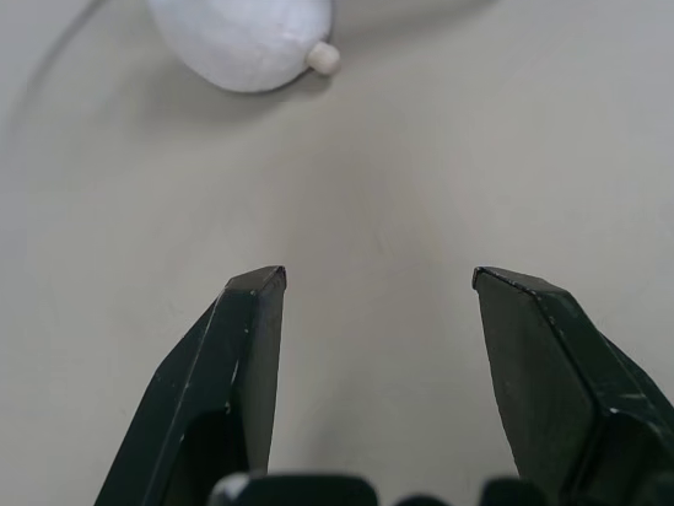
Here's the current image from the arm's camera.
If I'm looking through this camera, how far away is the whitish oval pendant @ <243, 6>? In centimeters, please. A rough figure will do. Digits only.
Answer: 20
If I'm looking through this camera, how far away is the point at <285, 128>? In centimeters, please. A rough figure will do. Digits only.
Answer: 22
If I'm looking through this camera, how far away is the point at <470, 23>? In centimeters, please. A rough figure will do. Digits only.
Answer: 21
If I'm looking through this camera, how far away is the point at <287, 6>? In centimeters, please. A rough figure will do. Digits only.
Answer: 20
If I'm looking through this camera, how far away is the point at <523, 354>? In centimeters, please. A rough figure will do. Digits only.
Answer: 8
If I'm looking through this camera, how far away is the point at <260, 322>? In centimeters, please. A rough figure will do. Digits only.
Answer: 7
